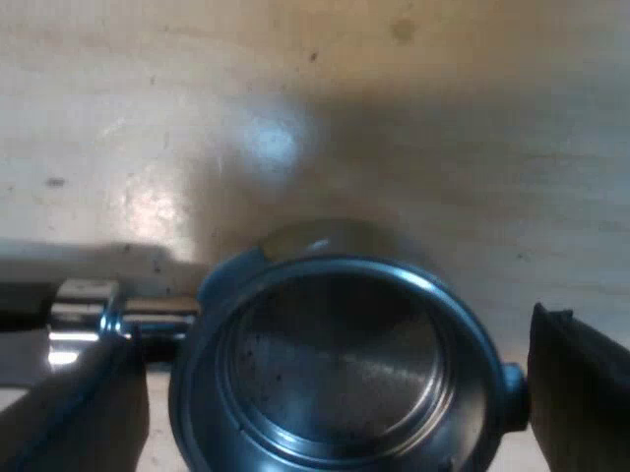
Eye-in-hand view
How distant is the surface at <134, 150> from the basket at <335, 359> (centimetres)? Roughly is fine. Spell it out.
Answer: Six centimetres
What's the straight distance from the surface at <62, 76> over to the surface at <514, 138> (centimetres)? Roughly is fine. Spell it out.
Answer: Ten centimetres
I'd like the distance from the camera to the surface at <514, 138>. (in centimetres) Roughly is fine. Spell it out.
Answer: Thirteen centimetres
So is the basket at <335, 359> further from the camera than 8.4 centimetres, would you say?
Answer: Yes
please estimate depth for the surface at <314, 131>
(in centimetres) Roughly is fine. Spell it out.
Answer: Thirteen centimetres
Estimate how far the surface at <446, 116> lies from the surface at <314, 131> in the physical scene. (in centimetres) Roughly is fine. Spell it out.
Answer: Three centimetres
